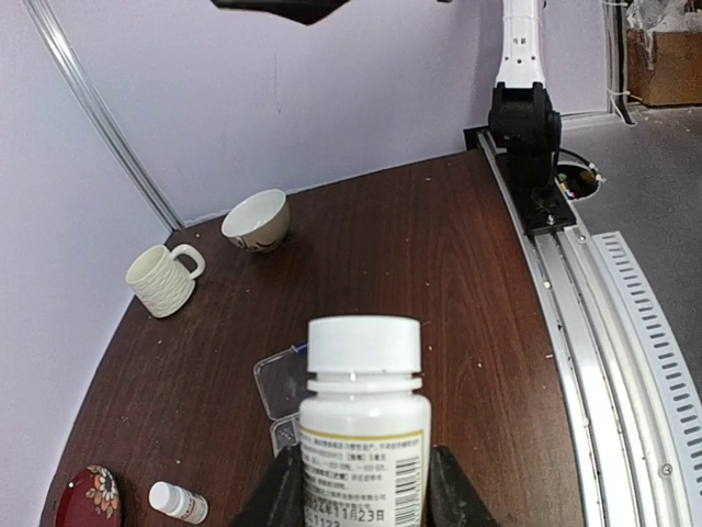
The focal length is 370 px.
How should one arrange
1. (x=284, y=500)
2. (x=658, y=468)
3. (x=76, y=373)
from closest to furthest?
(x=284, y=500) → (x=658, y=468) → (x=76, y=373)

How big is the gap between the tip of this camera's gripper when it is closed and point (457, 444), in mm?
232

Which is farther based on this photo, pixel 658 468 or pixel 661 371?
pixel 661 371

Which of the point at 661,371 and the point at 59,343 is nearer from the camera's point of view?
the point at 661,371

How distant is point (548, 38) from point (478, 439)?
0.63 metres

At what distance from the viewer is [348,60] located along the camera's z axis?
22.41 inches

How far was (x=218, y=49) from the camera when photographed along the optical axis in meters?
0.56

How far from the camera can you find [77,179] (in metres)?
0.59

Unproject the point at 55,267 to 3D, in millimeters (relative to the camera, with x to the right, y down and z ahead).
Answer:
(-562, -13, 519)

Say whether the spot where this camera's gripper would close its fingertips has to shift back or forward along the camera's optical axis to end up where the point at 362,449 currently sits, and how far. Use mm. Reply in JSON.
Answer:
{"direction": "back", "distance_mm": 21}

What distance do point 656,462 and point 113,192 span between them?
97.6cm

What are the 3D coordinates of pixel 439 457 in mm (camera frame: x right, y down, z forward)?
(19, 44, 81)

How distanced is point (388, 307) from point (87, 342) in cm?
57.1

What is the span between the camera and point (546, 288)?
0.37m

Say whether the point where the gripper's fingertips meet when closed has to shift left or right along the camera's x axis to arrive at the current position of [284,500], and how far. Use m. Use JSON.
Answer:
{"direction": "left", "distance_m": 0.017}

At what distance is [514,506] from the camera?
234mm

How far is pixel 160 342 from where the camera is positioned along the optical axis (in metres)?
0.52

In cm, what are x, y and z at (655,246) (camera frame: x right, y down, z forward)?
(34.5, -3.3, 33.8)

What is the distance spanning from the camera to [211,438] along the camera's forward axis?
37.1 cm

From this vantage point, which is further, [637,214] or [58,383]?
[58,383]

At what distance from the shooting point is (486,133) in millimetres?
630

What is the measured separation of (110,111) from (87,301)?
42.6 centimetres

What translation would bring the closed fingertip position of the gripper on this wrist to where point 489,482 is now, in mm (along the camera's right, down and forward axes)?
(103, 115, 162)

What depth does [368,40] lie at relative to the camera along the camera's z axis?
0.54 meters

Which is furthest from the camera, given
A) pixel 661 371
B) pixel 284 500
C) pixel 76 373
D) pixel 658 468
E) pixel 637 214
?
pixel 76 373

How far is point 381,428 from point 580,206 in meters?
0.47

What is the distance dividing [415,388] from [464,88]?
2.085 feet
